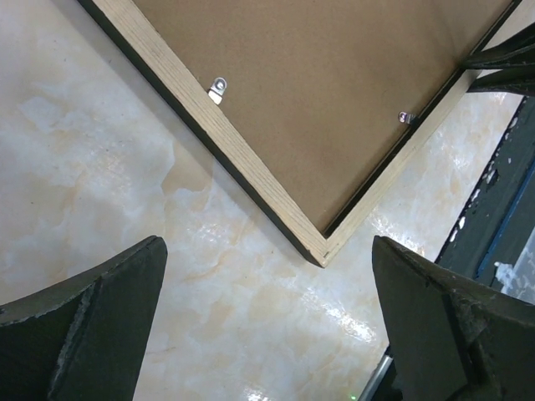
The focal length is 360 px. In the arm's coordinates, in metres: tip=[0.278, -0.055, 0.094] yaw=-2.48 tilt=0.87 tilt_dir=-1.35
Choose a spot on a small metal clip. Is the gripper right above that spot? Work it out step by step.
Small metal clip: pixel (219, 85)
Going straight down, the gripper lands at: (207, 218)
Offset right in the image ≈ 0.005 m
Offset up in the image ≈ 0.078 m
Image right, in the arm's axes = (cos(yaw), sin(yaw)) = (cos(-2.48), sin(-2.48)) = (-0.789, -0.614)
Image up, in the arm's axes = (-sin(yaw), cos(yaw)) = (0.614, -0.789)
Move = offset right * image right + offset up * image up = 0.005 * (-0.789, -0.614) + 0.078 * (0.614, -0.789) = (0.044, -0.065) m
New position = tip + move = (0.278, -0.055) + (0.044, -0.065) = (0.322, -0.120) m
Length of the move = sqrt(0.044^2 + (-0.065)^2) = 0.078 m
Lined up (within 0.02 m)? 0.078 >= 0.02, so no
